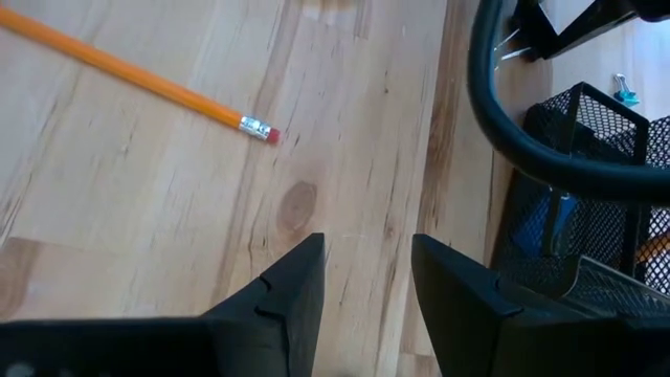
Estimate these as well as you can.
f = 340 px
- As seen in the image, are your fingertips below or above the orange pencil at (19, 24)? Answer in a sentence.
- The fingertips appear below the orange pencil at (19, 24) in the image.
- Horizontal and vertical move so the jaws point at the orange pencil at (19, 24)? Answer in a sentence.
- Jog 15.2 centimetres left and 7.1 centimetres up.
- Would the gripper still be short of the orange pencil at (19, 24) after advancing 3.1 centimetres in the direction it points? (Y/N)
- Y
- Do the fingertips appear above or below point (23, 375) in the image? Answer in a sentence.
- The fingertips appear above point (23, 375) in the image.
